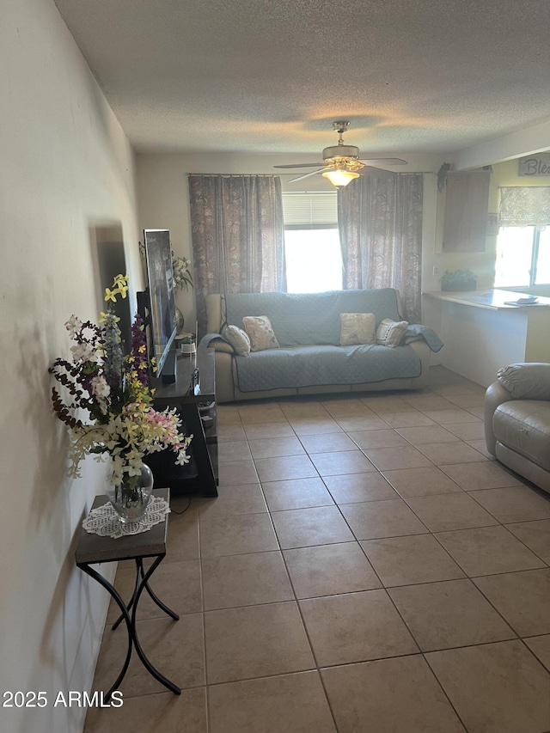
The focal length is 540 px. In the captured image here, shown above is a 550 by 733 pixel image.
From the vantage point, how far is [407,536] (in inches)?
107

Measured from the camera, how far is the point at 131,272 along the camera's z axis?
3855 millimetres

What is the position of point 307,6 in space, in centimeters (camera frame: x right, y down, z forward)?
(12, -131, 195)

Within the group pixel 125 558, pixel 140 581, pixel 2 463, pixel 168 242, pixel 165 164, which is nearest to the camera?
pixel 2 463

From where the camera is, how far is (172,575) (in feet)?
8.05

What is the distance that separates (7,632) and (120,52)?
2.37m

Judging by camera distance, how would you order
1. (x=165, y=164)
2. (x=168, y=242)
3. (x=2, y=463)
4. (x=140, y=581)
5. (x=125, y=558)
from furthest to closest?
(x=165, y=164), (x=168, y=242), (x=140, y=581), (x=125, y=558), (x=2, y=463)

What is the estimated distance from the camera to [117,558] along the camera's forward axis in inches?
66.8

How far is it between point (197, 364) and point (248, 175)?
2.55m

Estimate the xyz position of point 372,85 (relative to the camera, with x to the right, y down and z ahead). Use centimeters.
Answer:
(54, -155, 295)

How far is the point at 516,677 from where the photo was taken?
6.07 feet

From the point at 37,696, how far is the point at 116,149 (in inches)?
129

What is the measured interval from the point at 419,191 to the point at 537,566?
4.39 metres

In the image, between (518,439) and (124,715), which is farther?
(518,439)

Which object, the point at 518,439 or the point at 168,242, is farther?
the point at 168,242

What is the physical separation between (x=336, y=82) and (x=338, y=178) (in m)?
1.17

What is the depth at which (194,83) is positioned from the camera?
2.88 meters

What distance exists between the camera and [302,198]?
18.8 ft

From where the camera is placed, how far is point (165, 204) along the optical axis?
18.0 feet

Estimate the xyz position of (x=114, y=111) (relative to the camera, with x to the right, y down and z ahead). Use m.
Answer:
(-1.03, -1.63, 3.43)

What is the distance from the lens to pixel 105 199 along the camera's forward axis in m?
2.99

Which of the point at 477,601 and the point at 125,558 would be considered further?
the point at 477,601

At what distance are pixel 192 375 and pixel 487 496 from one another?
1.91 metres
